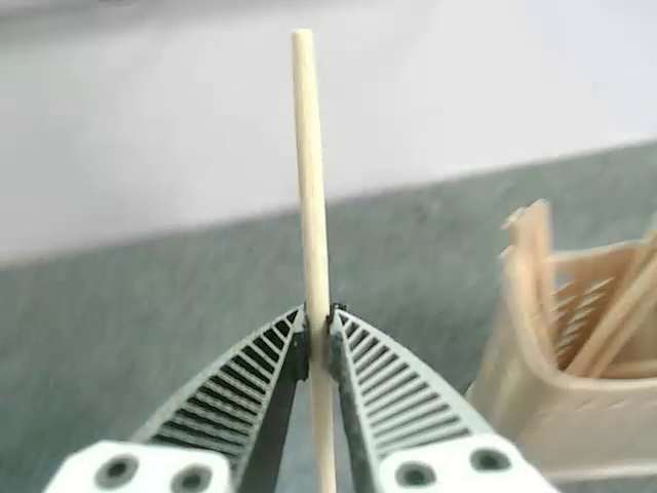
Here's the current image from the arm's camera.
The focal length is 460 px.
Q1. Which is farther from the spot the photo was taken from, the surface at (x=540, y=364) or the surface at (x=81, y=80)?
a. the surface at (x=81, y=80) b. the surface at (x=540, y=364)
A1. a

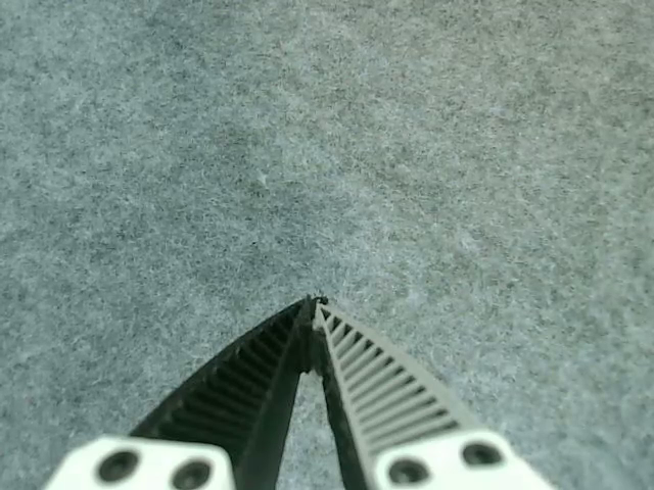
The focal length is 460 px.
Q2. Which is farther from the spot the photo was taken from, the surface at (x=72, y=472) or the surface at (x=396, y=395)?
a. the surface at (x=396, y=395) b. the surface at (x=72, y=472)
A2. a

